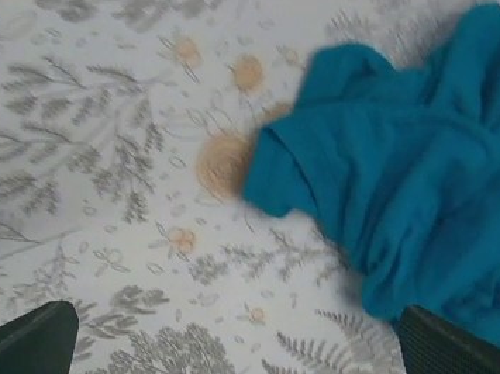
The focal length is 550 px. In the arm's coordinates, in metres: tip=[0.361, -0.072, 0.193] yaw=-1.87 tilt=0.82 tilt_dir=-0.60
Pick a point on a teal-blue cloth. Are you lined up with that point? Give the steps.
Teal-blue cloth: at (489, 182)
Where the gripper would land if lowered vertically: (142, 248)
Offset right in the picture ≈ 0.191 m
Offset up in the picture ≈ 0.038 m
Picture right, in the arm's axes = (cos(yaw), sin(yaw)) = (cos(-1.87), sin(-1.87)) = (-0.295, -0.956)
Picture up, in the arm's axes = (-sin(yaw), cos(yaw)) = (0.956, -0.295)
Move = offset right × picture right + offset up × picture up = 0.191 × (-0.295, -0.956) + 0.038 × (0.956, -0.295) = (-0.020, -0.194) m
Target = tip + move = (0.361, -0.072) + (-0.020, -0.194) = (0.341, -0.266) m
Distance to move = √((-0.020)² + (-0.194)²) = 0.195 m
Lined up (within 0.02 m)? 0.195 ≥ 0.02, so no
